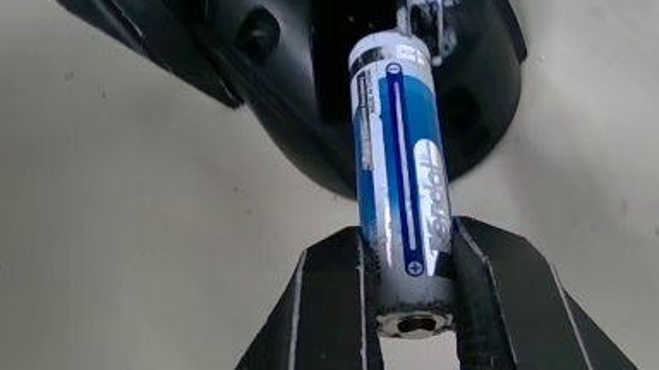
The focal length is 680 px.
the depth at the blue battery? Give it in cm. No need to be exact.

About 10 cm.

